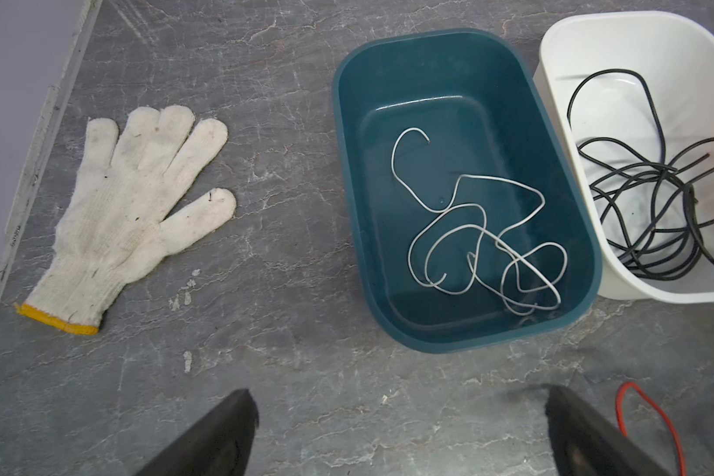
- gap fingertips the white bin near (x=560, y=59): 332 mm
